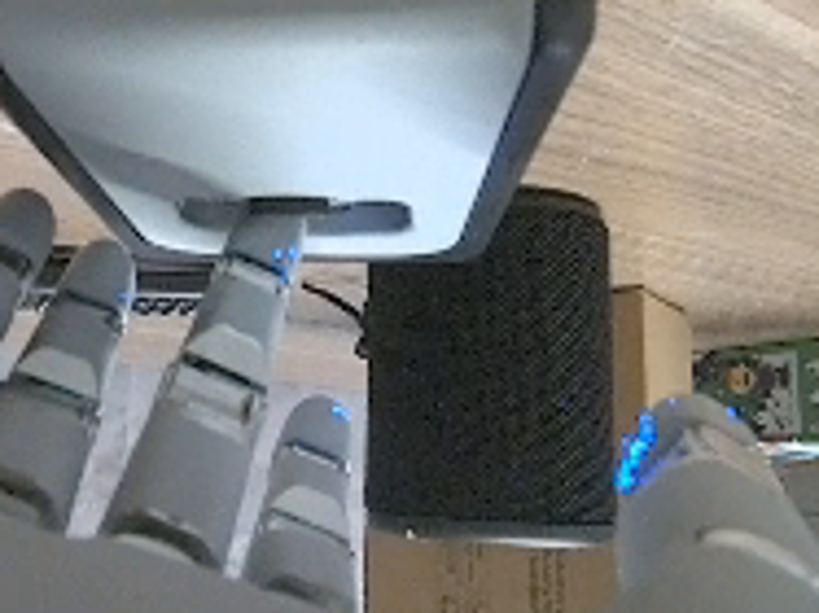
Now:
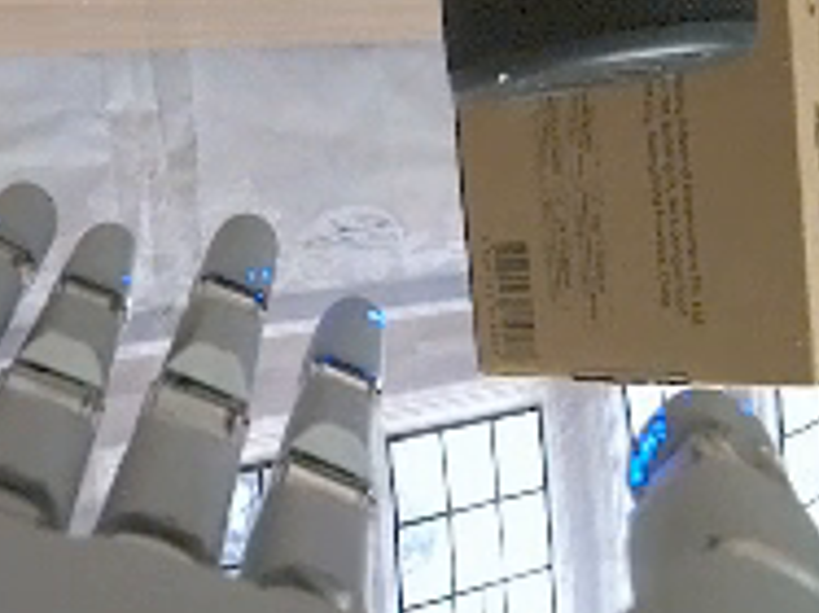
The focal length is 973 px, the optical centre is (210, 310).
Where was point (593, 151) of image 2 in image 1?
[482, 561]
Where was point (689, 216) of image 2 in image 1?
out of view
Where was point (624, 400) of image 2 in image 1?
out of view
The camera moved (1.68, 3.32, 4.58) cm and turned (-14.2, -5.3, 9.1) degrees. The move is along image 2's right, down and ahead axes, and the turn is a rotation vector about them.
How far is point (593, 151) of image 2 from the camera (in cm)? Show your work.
Same point in image 1: (482, 561)
Lens distortion: small, but non-square pixels can throw off triangulation
Estimated depth ≈ 40.7 cm
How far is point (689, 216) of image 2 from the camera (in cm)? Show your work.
Same point in image 1: out of view, so can't triangulate
Estimated depth ≈ 38.3 cm
